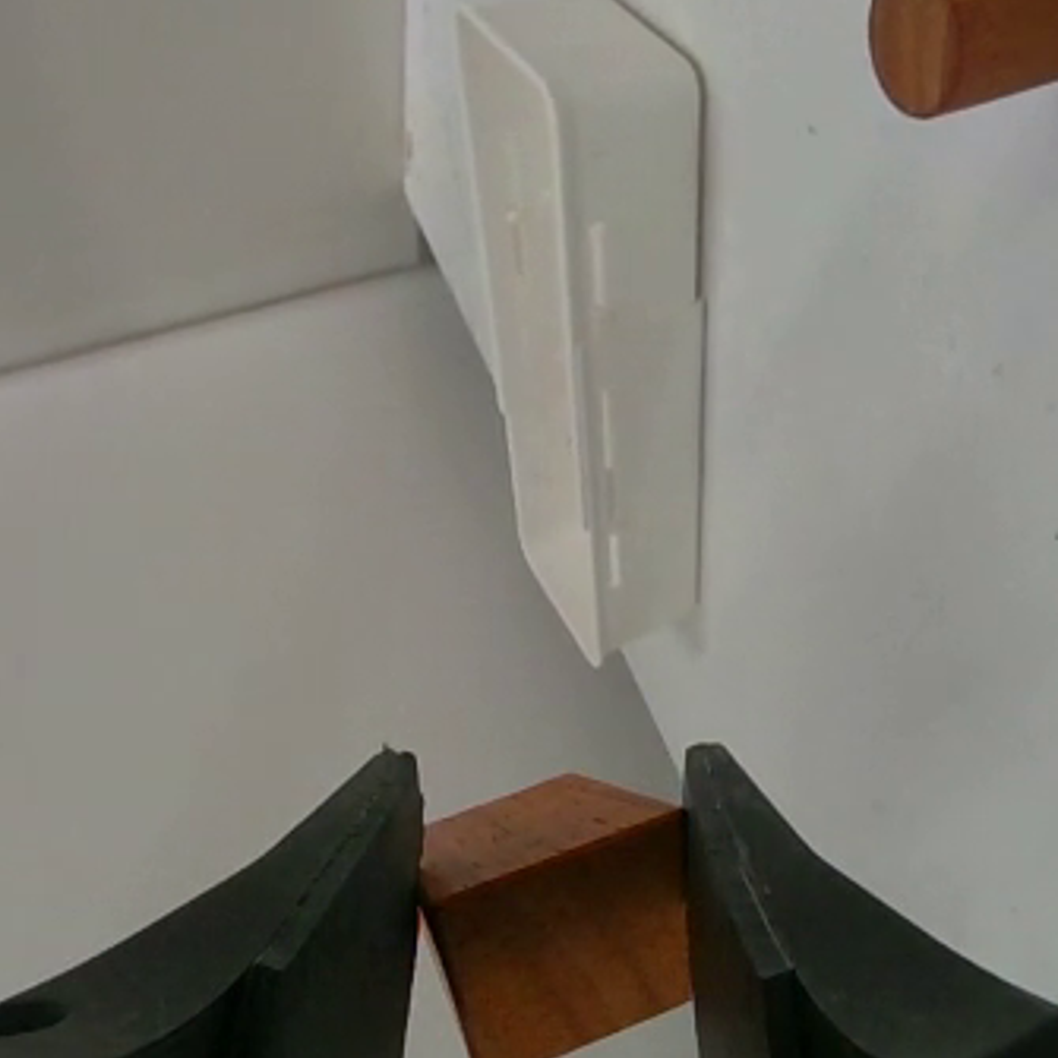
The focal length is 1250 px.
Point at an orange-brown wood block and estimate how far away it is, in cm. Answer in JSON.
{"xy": [554, 885], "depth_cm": 13.4}
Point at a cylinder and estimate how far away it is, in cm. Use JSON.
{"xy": [996, 17], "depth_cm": 22.2}
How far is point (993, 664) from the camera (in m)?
0.40
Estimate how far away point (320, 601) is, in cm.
87.1
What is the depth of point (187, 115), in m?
0.72
